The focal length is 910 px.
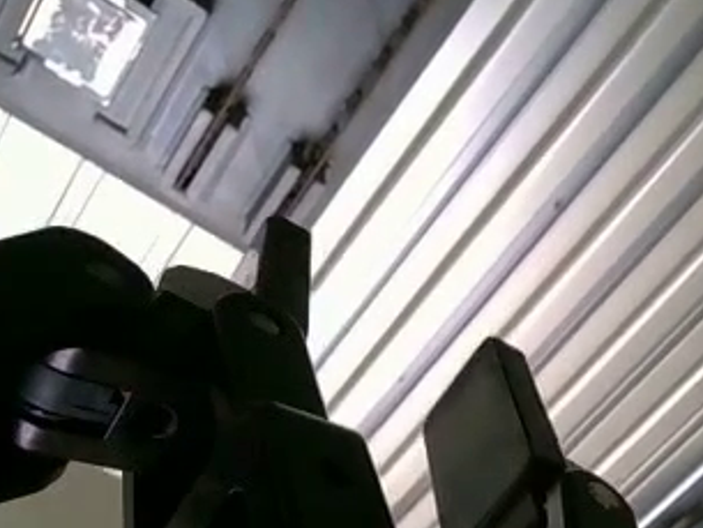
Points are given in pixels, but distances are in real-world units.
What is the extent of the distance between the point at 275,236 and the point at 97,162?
218 millimetres

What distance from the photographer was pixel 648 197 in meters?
0.360

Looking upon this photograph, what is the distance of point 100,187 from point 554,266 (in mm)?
183

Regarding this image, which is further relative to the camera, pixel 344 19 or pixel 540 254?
pixel 540 254

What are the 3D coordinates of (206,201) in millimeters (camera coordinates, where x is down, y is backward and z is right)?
(-23, -354, -56)

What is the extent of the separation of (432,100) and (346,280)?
80 mm

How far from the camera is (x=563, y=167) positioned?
0.356 m

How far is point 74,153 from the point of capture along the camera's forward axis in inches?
13.70

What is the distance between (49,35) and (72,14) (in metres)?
0.011

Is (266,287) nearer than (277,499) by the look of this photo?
No

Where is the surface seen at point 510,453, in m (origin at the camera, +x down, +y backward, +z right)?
(0.027, -0.127, 0.022)

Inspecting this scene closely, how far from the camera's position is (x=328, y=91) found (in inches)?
13.27

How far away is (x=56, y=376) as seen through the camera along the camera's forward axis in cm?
9.9

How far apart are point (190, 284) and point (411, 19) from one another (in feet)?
0.741

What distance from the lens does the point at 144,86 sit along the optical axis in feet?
1.082

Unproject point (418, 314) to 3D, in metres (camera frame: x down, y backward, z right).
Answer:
(0.022, -0.384, 0.028)

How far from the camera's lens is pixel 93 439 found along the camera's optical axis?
10.5 cm

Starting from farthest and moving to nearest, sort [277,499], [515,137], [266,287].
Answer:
1. [515,137]
2. [266,287]
3. [277,499]

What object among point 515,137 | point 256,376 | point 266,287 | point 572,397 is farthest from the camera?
point 572,397

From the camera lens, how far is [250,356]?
10.4 cm

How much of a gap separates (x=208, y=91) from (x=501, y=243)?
0.128 meters

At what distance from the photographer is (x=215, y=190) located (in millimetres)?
352

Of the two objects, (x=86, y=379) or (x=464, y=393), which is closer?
(x=86, y=379)
